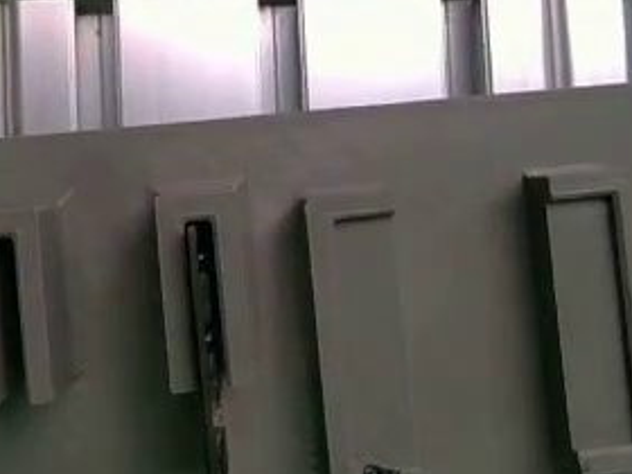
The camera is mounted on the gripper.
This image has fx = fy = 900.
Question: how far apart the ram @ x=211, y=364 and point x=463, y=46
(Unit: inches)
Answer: That's roughly 3.5 in.

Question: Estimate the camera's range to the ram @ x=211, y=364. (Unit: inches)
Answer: It's roughly 6.4 in from the lens.

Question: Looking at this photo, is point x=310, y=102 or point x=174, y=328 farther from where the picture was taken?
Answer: I'd go with point x=310, y=102.

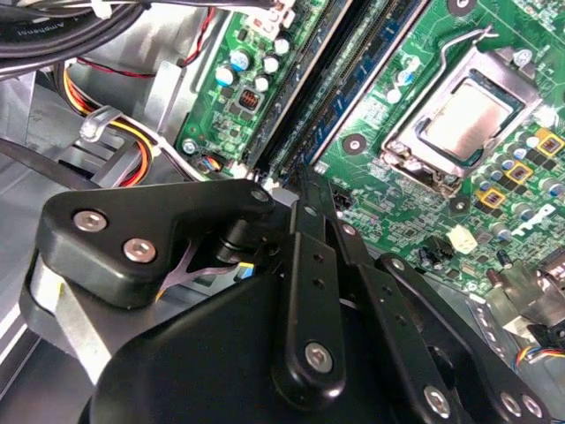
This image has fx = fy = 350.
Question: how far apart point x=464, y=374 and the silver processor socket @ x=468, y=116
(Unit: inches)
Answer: That's roughly 4.8 in.

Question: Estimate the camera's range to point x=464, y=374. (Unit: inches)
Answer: It's roughly 3.6 in from the lens.

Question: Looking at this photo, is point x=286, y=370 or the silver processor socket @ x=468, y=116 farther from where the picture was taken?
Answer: I'd go with the silver processor socket @ x=468, y=116.

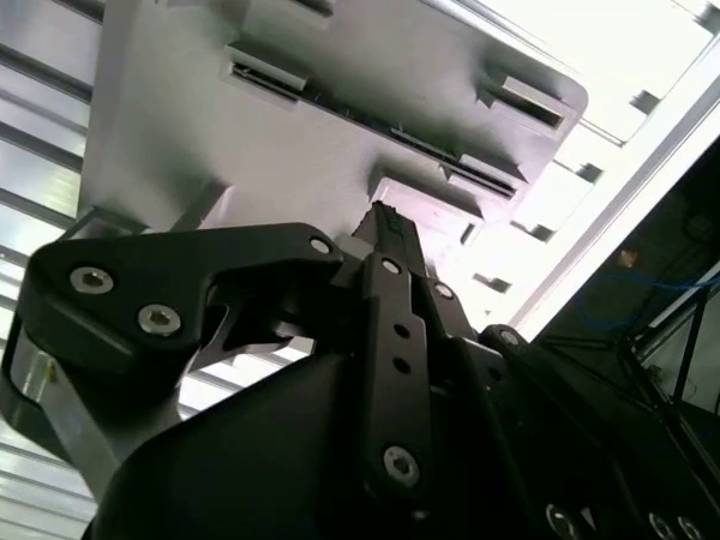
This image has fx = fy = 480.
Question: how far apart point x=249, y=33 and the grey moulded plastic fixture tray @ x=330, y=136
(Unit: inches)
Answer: That's roughly 2.3 in.

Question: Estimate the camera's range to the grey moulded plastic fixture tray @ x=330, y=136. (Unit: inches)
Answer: It's roughly 9.1 in from the lens.

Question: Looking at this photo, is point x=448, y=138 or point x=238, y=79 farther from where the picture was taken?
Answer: I'd go with point x=448, y=138.

